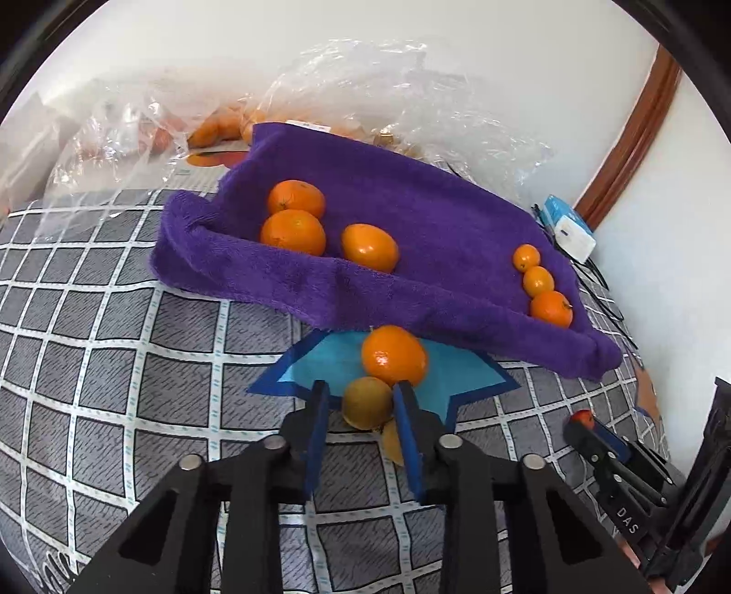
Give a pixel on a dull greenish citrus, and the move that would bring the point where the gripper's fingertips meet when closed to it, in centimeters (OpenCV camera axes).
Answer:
(366, 402), offset (0.2, 0.2, -1.2)

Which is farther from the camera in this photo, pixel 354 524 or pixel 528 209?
pixel 528 209

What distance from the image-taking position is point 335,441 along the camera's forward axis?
0.122 meters

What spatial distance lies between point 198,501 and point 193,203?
0.460 feet

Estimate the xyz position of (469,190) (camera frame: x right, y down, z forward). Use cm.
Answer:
(12.8, -15.1, 29.2)

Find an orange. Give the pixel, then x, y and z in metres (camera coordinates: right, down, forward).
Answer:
(394, 354), at (0.016, 0.018, 0.132)

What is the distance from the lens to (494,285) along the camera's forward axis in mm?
230

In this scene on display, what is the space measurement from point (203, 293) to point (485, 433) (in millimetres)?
186

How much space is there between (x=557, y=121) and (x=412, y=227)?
1.466 feet

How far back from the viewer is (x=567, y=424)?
162mm

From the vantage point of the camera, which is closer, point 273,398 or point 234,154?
point 273,398

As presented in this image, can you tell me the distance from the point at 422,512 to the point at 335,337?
4.10 inches

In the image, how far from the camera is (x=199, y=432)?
10.3 cm

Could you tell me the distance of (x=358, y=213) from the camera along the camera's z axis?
230 millimetres

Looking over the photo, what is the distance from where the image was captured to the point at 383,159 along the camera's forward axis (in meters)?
0.268

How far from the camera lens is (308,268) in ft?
0.437

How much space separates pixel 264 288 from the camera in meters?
0.143

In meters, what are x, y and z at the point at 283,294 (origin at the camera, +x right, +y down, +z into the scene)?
(-0.041, -0.012, 0.144)

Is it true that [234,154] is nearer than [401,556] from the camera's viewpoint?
No
